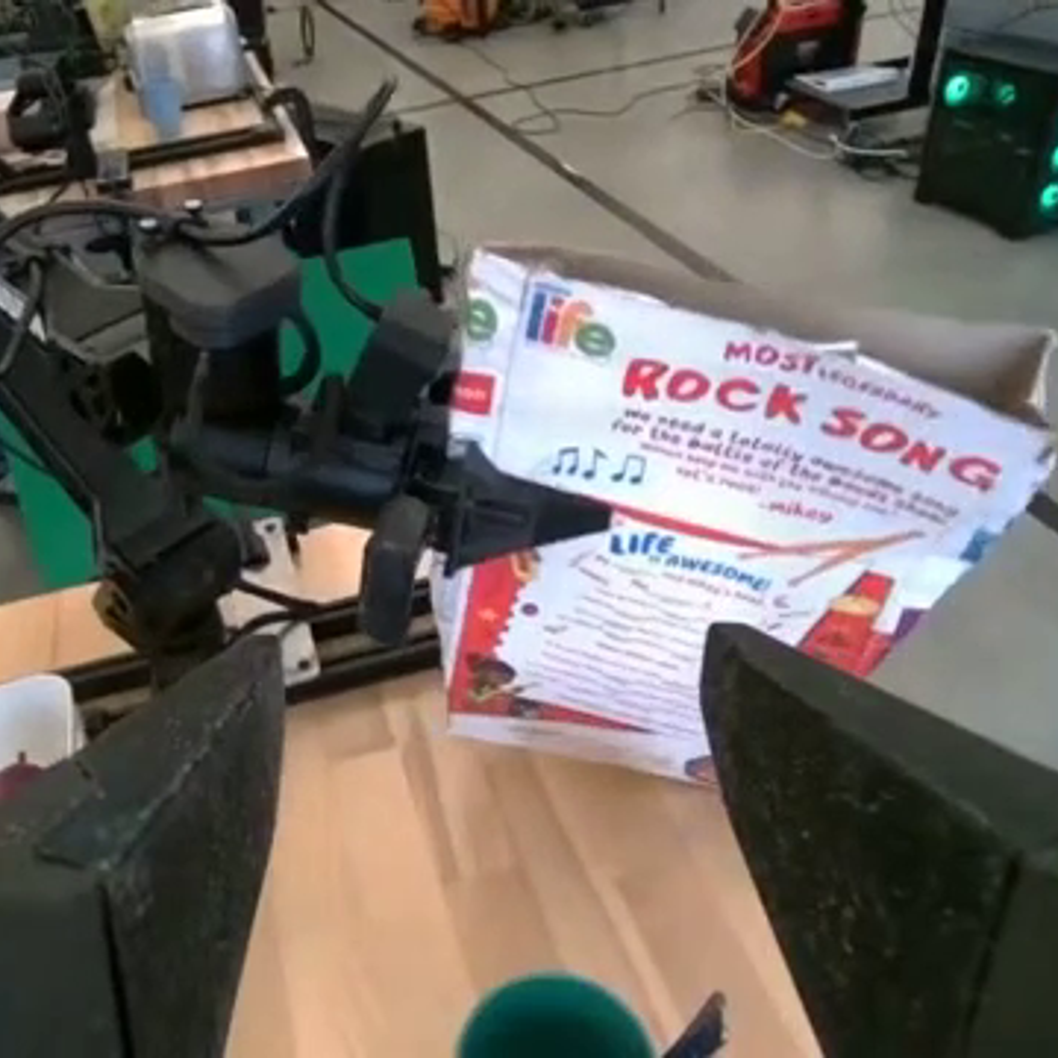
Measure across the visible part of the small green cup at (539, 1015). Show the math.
Physical size ≈ 6.5 cm
Opposite edges: (471, 1015), (633, 1015)
Size in pixels = 633 - 471 = 162 px
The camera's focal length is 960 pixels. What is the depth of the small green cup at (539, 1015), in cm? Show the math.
Distance from the camera = focal length × physical size / size in pixels = 960 × 6.5 / 162 = 38.5 cm
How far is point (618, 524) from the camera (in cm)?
42.7
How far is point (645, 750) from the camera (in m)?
0.542
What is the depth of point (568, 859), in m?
0.551
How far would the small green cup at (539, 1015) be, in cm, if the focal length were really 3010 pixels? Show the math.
Distance from the camera = focal length × physical size / size in pixels = 3010 × 6.5 / 162 = 120.8 cm
